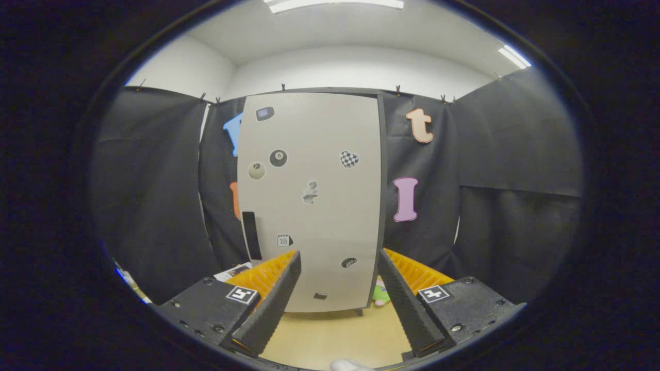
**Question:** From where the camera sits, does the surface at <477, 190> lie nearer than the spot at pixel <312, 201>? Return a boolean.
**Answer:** false

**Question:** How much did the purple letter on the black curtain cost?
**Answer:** Can't tell from the photo.

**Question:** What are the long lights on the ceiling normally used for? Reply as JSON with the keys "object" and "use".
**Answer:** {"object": "ceiling lights", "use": "lighting up the room"}

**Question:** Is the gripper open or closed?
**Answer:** Open.

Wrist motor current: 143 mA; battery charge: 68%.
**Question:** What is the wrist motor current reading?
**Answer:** The wrist motor current is 143 mA.

